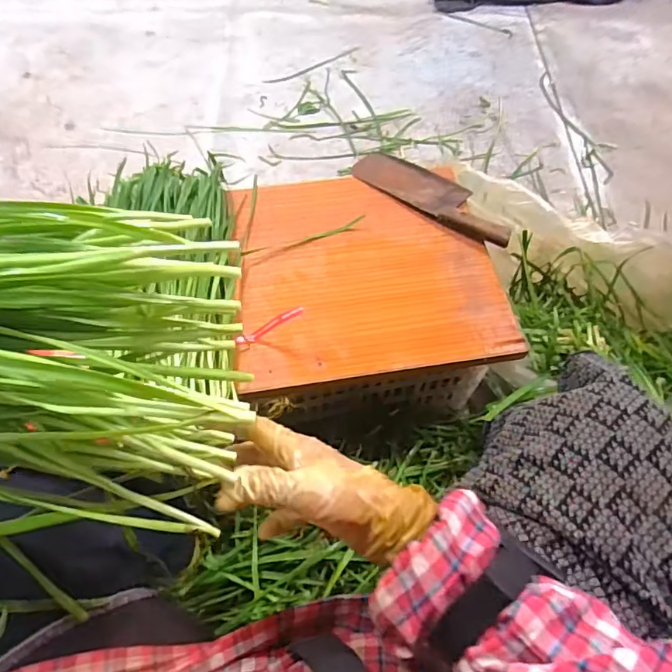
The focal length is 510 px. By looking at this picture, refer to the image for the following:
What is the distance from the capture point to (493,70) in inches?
64.62

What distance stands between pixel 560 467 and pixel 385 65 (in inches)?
59.41

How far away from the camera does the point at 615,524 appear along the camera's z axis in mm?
393

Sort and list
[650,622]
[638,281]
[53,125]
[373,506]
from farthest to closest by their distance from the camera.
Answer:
[53,125], [638,281], [650,622], [373,506]

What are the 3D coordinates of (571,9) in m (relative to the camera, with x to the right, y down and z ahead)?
(0.872, -1.207, 1.899)

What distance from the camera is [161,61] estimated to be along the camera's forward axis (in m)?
1.561

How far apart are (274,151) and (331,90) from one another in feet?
1.066

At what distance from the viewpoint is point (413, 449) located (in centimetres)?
78.5

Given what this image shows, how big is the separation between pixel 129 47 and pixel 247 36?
1.221 ft

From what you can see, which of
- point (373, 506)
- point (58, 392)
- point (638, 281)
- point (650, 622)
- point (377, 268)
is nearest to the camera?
point (58, 392)

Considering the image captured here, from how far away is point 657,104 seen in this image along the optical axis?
4.966 ft

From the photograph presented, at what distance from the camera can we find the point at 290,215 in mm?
798

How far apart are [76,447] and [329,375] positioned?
373 mm

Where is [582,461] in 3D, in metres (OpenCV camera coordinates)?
(0.205, 0.104, 0.427)

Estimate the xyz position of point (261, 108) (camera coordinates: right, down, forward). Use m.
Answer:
(-0.213, -0.648, 1.465)

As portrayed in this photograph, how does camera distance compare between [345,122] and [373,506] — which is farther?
[345,122]

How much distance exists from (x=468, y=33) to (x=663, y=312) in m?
1.209

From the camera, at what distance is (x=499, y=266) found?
997 mm

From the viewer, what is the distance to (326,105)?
58.39 inches

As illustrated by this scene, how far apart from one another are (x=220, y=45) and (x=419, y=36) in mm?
675

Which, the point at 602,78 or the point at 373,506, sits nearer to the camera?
the point at 373,506

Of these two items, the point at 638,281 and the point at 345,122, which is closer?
the point at 638,281

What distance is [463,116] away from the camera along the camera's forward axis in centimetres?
147.6
